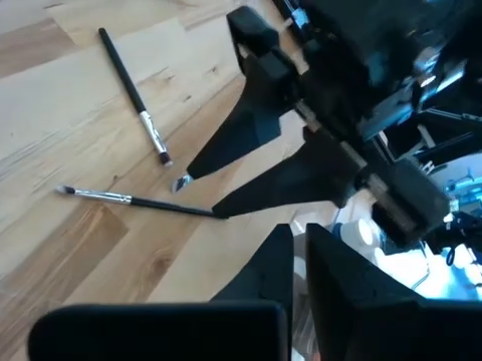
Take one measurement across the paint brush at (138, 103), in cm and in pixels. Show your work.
Real size ≈ 13.7 cm
Edge pixels: (101, 28), (169, 166)
Size in the image = √((169 − 101)² + (166 − 28)²) = 154 px
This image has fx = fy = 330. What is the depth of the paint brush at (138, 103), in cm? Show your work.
Depth = focal length × real size ÷ size in the image = 330 × 13.7 ÷ 154 = 29.4 cm
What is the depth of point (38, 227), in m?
0.202
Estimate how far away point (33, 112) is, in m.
0.224
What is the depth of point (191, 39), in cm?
39.0
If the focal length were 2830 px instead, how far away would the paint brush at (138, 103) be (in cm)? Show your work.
Depth = focal length × real size ÷ size in the image = 2830 × 13.7 ÷ 154 = 251.8 cm
